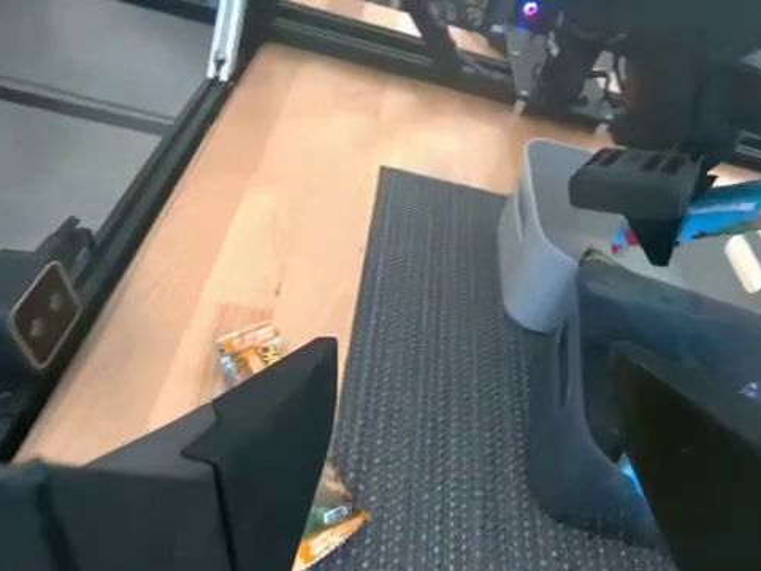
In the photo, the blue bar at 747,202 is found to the right of the gripper.
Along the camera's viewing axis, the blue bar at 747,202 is 28.2 centimetres out.
